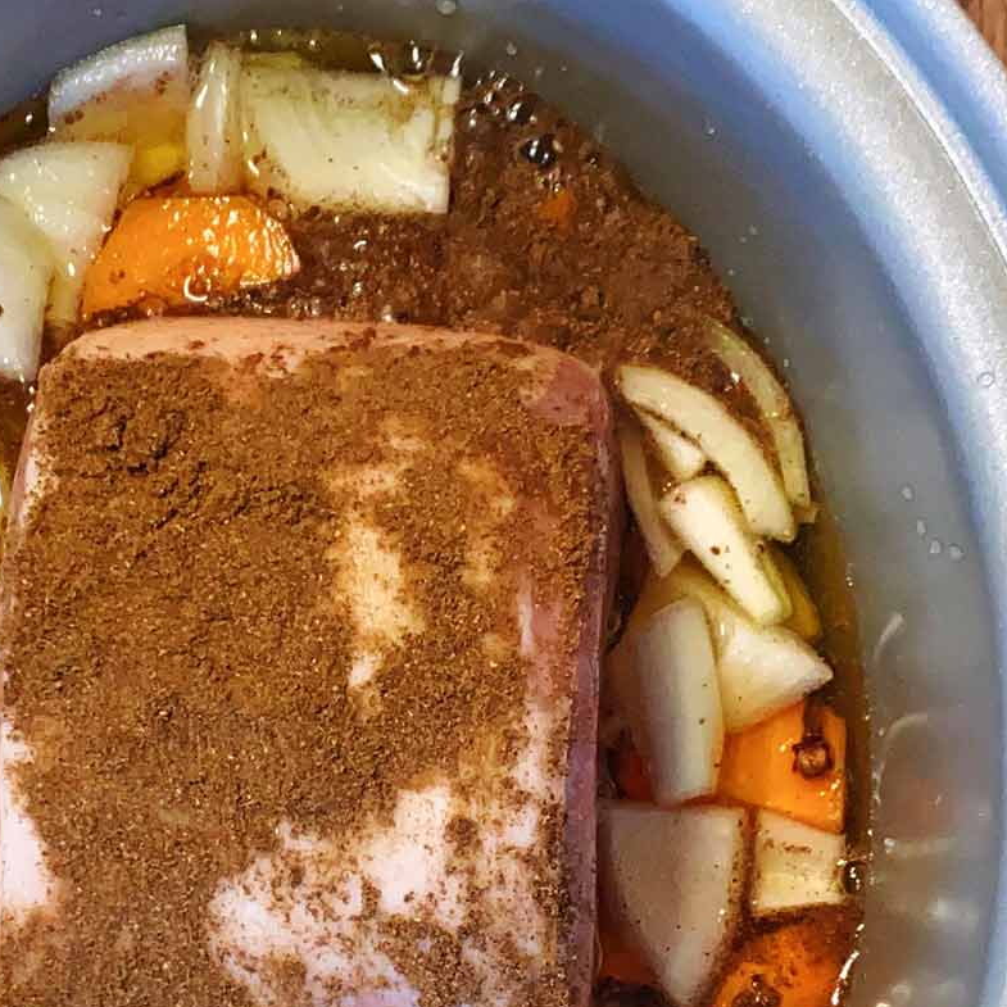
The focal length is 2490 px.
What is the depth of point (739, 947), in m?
0.446
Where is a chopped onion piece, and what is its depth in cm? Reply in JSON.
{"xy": [349, 136], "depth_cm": 44.5}
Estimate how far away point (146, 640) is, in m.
0.399
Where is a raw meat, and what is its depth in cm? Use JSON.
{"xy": [250, 804], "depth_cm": 39.5}
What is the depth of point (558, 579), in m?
0.401
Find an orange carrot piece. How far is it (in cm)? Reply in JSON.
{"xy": [185, 252], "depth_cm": 44.6}
